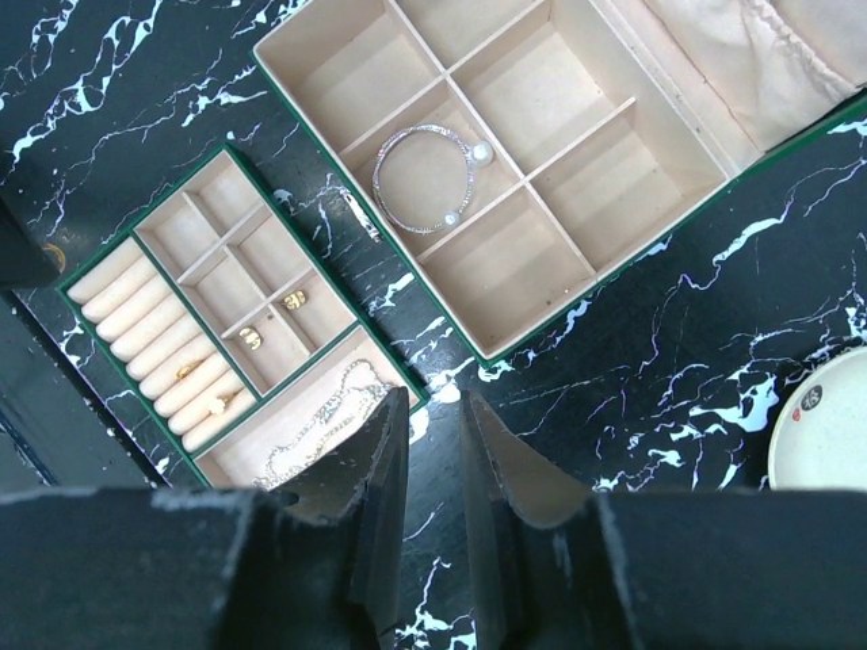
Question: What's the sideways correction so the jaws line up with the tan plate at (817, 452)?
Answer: Roughly 245 millimetres to the right for the tan plate at (817, 452).

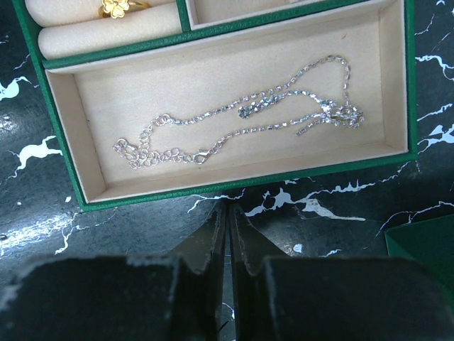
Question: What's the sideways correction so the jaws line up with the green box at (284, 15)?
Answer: Roughly 23 millimetres to the right for the green box at (284, 15).

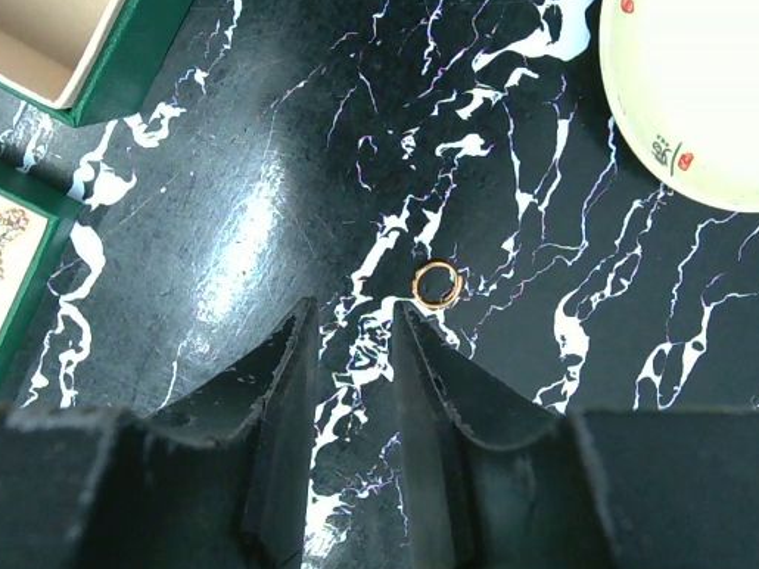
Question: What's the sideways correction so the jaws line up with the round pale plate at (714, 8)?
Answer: Roughly 144 millimetres to the right for the round pale plate at (714, 8).

